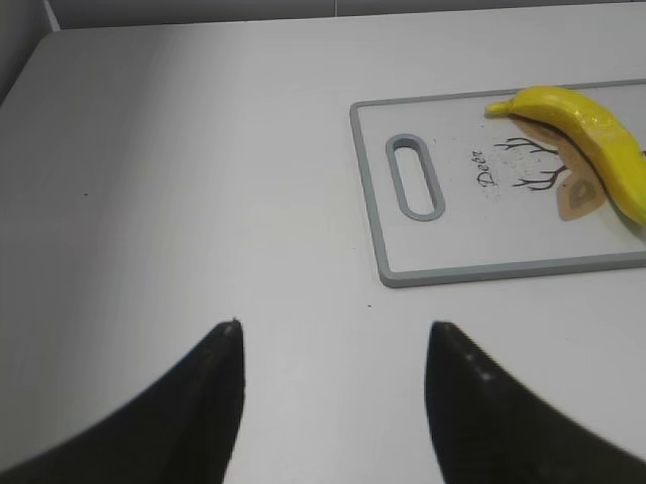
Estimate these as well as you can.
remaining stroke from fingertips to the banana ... 327 millimeters.
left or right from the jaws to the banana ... Right.
